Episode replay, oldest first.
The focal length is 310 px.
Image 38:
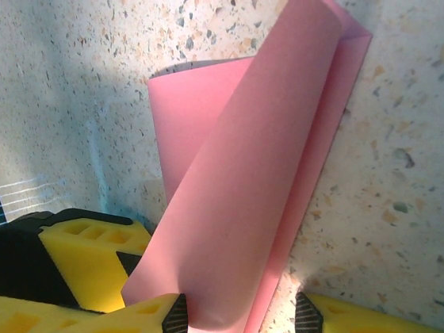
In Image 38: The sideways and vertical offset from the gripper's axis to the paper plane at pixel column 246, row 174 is 1 mm to the right and 41 mm up.
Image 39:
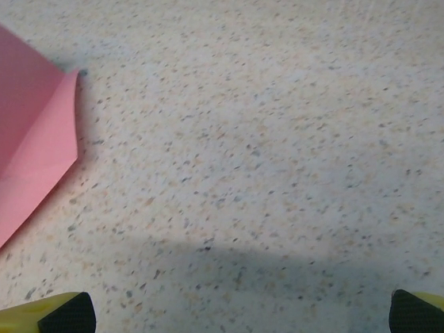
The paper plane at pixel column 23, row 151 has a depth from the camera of 191 mm.
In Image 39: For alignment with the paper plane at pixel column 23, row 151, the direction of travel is left.
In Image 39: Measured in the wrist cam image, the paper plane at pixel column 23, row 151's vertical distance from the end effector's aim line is 11 mm up.
